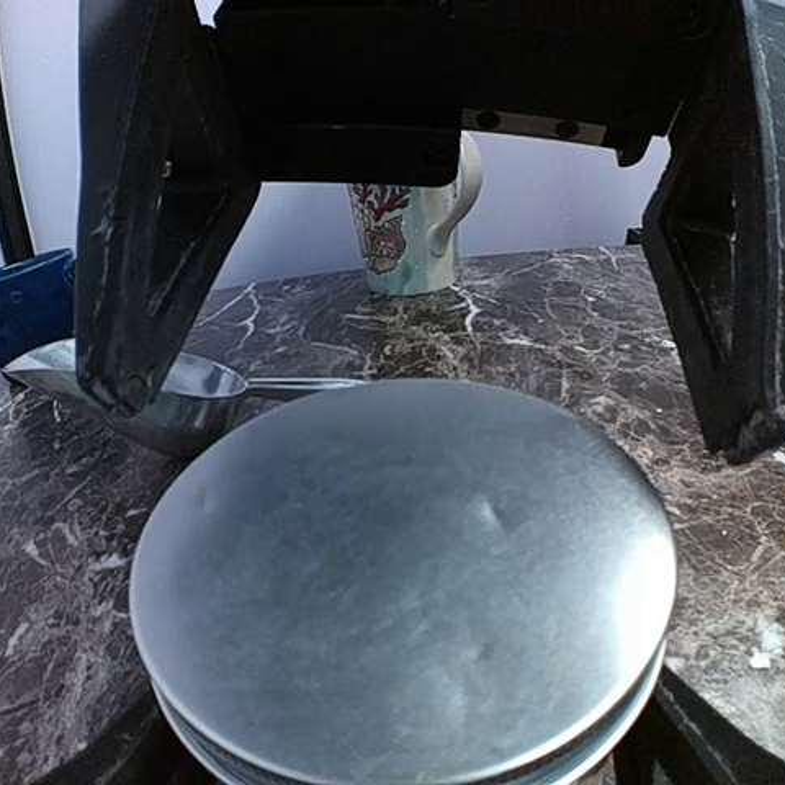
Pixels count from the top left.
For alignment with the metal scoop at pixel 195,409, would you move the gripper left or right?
left
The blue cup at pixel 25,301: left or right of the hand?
left
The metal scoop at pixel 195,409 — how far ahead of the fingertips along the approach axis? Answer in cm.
13.7cm
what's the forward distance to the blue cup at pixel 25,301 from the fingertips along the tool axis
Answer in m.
0.278m
